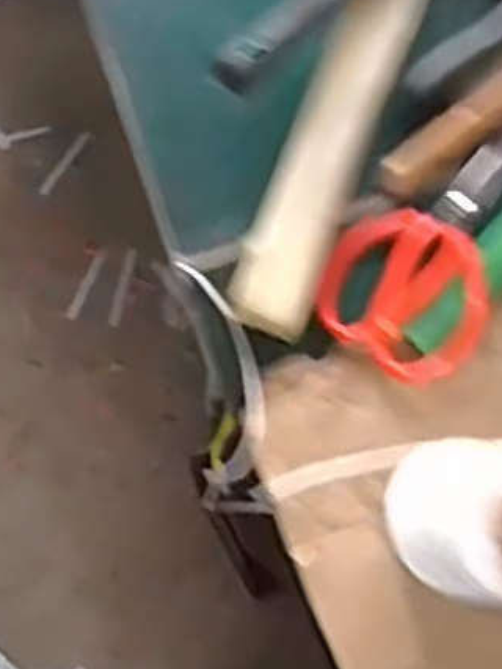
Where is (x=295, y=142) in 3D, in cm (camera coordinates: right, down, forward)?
(2.7, -11.6, 61.9)

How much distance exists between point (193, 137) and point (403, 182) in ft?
0.438

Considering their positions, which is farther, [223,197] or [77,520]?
[77,520]

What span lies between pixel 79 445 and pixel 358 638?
769 millimetres

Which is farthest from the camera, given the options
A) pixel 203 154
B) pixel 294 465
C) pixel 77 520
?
pixel 77 520

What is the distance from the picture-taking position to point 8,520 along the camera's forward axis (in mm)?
1285

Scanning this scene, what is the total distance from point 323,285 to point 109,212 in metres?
0.797

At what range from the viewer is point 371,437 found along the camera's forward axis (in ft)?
1.943

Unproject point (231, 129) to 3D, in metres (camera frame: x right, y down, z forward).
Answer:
(-0.012, -0.129, 0.643)

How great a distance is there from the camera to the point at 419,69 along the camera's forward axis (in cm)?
63.6

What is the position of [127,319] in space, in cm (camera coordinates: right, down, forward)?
(-16.0, -2.0, 133.7)

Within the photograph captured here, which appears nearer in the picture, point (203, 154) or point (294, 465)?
point (294, 465)

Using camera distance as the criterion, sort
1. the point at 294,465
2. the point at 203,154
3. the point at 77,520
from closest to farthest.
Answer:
the point at 294,465
the point at 203,154
the point at 77,520

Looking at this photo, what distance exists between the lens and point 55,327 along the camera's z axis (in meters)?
1.347

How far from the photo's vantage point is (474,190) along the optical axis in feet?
2.062

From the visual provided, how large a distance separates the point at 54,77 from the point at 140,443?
52.4cm

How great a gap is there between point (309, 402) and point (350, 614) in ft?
0.385

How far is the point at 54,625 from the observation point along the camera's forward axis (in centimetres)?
126.1

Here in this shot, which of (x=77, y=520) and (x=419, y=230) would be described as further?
(x=77, y=520)

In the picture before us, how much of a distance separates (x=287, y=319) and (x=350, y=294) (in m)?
0.048

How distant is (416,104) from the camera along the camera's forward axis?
63.6cm

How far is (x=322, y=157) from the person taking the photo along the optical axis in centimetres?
61.6

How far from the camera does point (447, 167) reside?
0.626m
